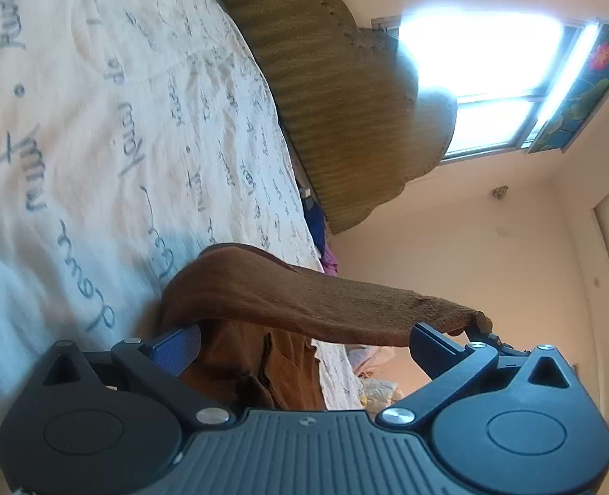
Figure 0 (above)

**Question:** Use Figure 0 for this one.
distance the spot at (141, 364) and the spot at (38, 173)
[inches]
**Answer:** Around 3.1 inches.

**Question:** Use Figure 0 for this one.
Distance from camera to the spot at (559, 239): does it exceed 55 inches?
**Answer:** Yep.

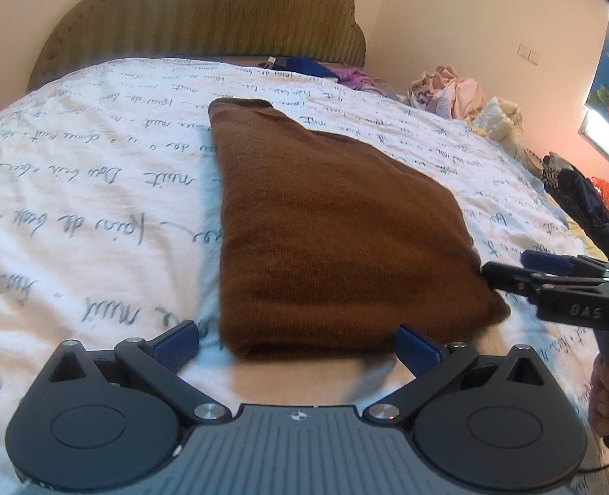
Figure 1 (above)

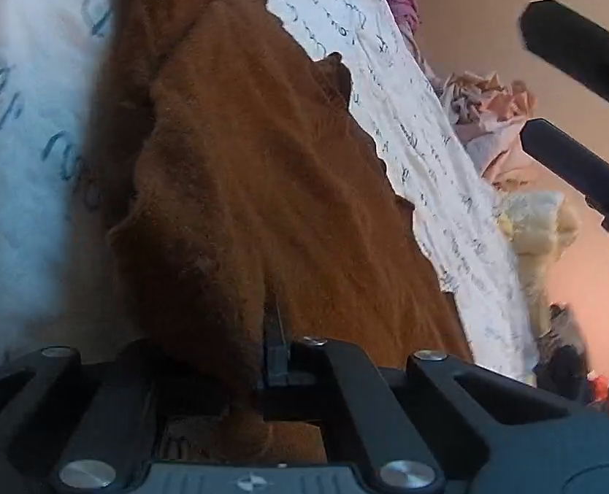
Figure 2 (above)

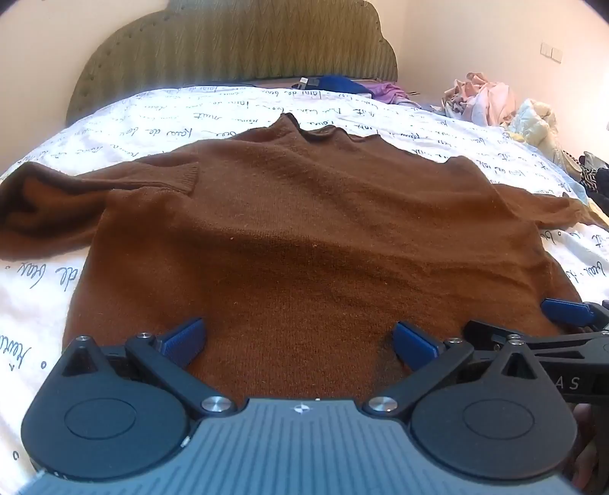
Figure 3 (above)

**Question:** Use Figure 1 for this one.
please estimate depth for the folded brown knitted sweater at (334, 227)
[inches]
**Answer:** It's roughly 6.9 inches from the lens.

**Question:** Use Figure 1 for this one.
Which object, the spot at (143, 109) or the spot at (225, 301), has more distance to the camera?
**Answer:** The spot at (143, 109), by depth.

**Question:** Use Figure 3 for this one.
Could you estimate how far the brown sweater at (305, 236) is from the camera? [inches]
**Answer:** Roughly 7.1 inches.

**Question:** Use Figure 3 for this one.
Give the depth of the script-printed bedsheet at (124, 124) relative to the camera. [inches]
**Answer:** About 13.5 inches.

